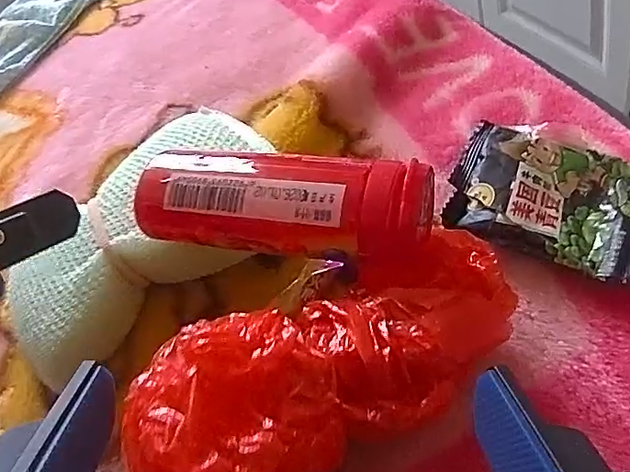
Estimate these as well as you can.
**position of the red tube wrt camera, x right, y up, z backward, units cm?**
(-2.5, 0.9, -16.6)

